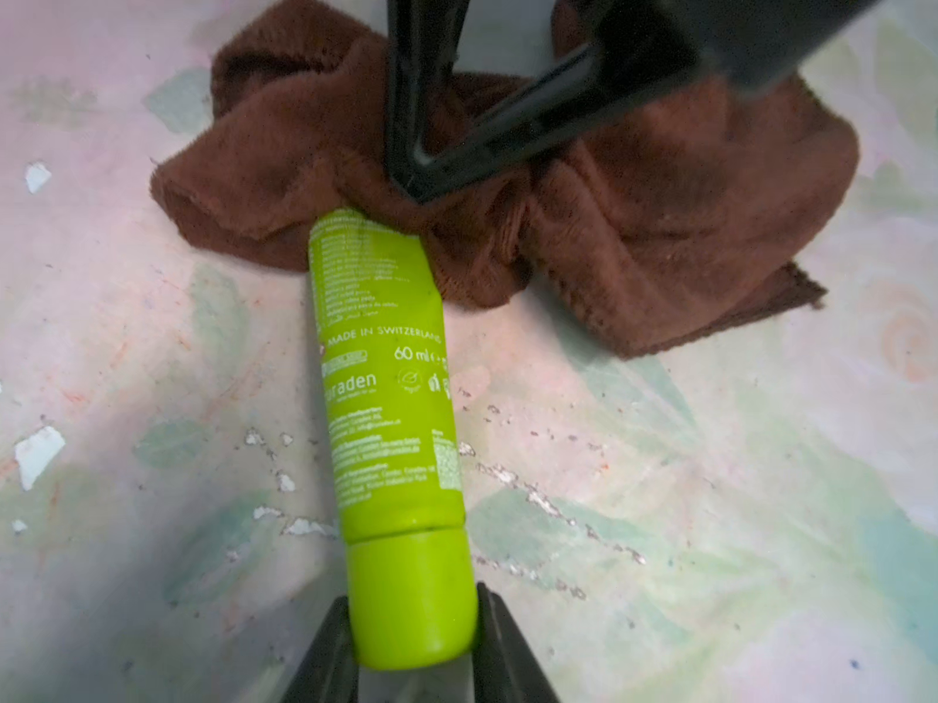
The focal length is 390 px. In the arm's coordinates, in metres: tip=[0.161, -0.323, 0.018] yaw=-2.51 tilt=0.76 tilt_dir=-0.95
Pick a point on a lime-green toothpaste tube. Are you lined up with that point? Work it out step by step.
Lime-green toothpaste tube: at (377, 303)
Where the gripper would land if lowered straight down: (416, 594)
Error right in the image ≈ -0.009 m
Error up in the image ≈ 0.064 m
Image right, in the arm's axes = (cos(yaw), sin(yaw)) = (cos(-2.51), sin(-2.51)) = (-0.807, -0.590)
Image up, in the arm's axes = (-sin(yaw), cos(yaw)) = (0.590, -0.807)
Move = error right × image right + error up × image up = -0.009 × (-0.807, -0.590) + 0.064 × (0.590, -0.807) = (0.045, -0.046) m
Target = tip + move = (0.161, -0.323) + (0.045, -0.046) = (0.206, -0.369) m
Length of the move = √(0.045² + (-0.046)²) = 0.064 m
Lined up (within 0.02 m)? 0.064 ≥ 0.02, so no
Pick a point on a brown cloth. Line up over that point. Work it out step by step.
Brown cloth: at (667, 213)
Where the gripper would land if lowered straight down: (416, 594)
Error right in the image ≈ 0.073 m
Error up in the image ≈ 0.094 m
Image right, in the arm's axes = (cos(yaw), sin(yaw)) = (cos(-2.51), sin(-2.51)) = (-0.807, -0.590)
Image up, in the arm's axes = (-sin(yaw), cos(yaw)) = (0.590, -0.807)
Move = error right × image right + error up × image up = 0.073 × (-0.807, -0.590) + 0.094 × (0.590, -0.807) = (-0.003, -0.119) m
Target = tip + move = (0.161, -0.323) + (-0.003, -0.119) = (0.158, -0.442) m
Length of the move = √((-0.003)² + (-0.119)²) = 0.119 m
Already lined up (within 0.02 m)? 0.119 ≥ 0.02, so no
